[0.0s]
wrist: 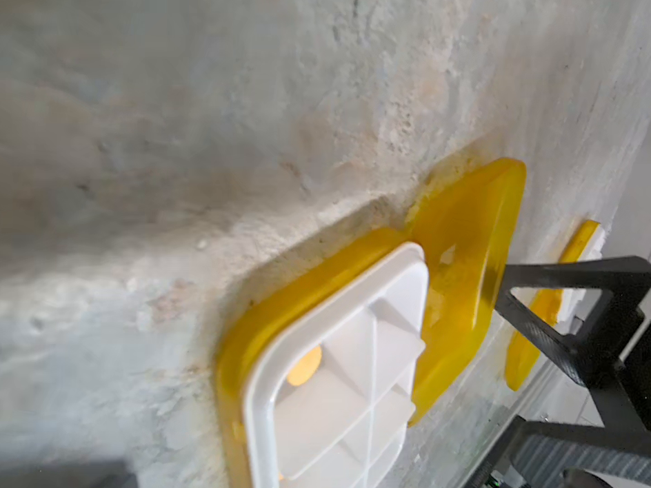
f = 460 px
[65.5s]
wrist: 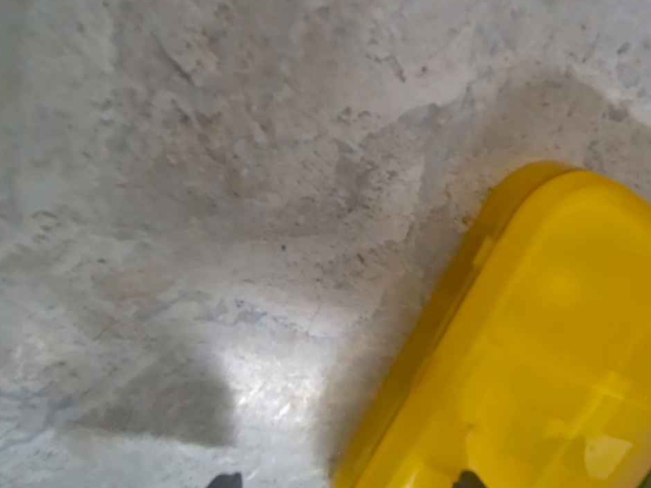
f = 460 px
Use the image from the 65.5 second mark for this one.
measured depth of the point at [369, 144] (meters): 0.085
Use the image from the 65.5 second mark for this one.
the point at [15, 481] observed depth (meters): 0.094
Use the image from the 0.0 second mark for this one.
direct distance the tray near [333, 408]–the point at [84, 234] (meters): 0.078
